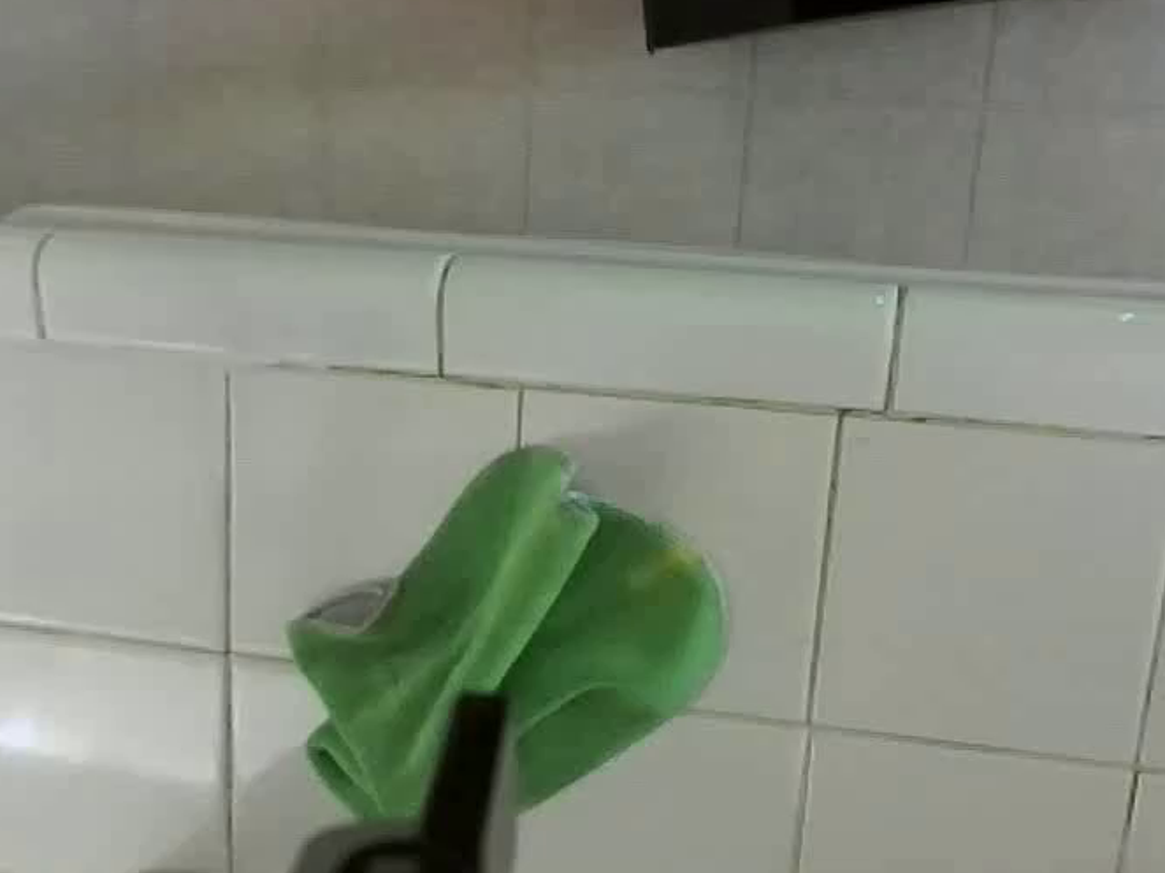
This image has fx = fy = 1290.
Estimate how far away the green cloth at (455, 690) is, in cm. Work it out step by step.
Real size ≈ 15.7 cm
Opposite edges: (333, 789), (659, 528)
Size in pixels = √((659 − 333)² + (789 − 528)²) = 418 px
Depth = focal length × real size ÷ size in pixels = 1290 × 15.7 ÷ 418 = 48.5 cm
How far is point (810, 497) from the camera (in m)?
0.44
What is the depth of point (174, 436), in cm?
48.9
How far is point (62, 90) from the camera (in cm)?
149.8
